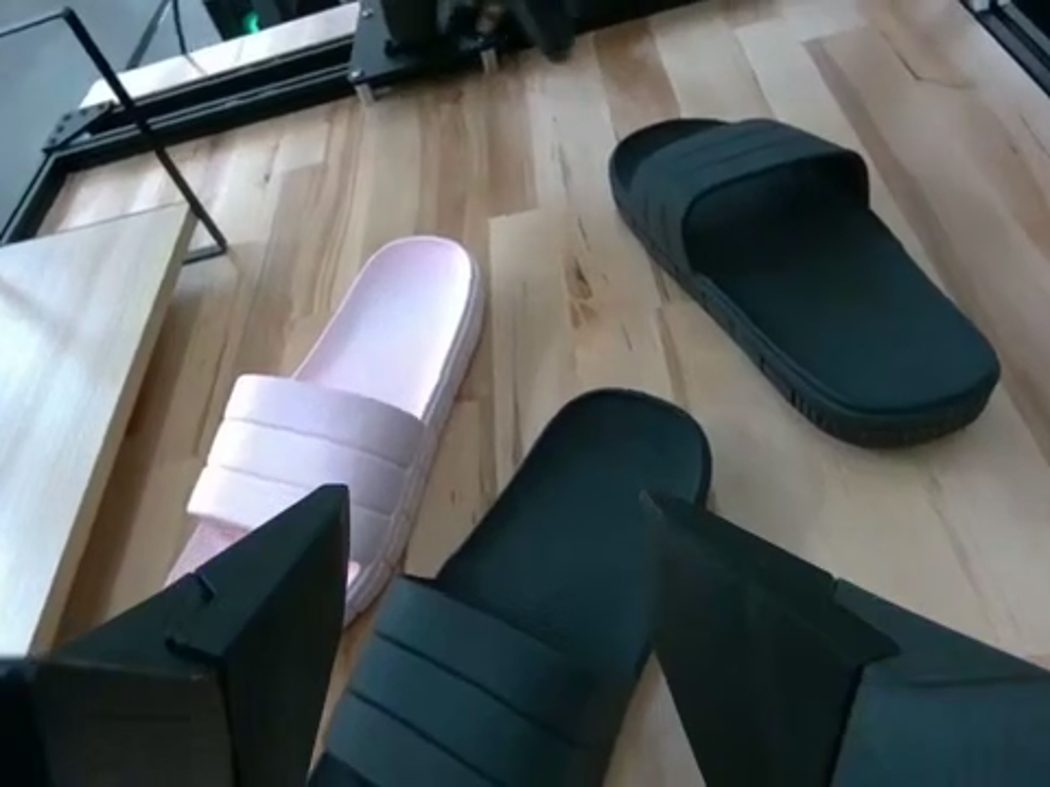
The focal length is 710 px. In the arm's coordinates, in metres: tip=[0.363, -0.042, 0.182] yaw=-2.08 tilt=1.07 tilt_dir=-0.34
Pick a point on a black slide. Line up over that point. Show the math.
Black slide: pixel (738, 193)
Where the gripper would land: below the picture
Error right in the picture ≈ 0.100 m
Error up in the picture ≈ 0.251 m
Picture right, in the arm's axes = (cos(yaw), sin(yaw)) = (cos(-2.08), sin(-2.08)) = (-0.487, -0.873)
Picture up, in the arm's axes = (-sin(yaw), cos(yaw)) = (0.873, -0.487)
Move = error right × picture right + error up × picture up = 0.100 × (-0.487, -0.873) + 0.251 × (0.873, -0.487) = (0.170, -0.210) m
Target = tip + move = (0.363, -0.042) + (0.170, -0.210) = (0.533, -0.252) m
Distance to move = √(0.170² + (-0.210)²) = 0.270 m
Lined up before moving (within 0.02 m)? 0.270 ≥ 0.02, so no
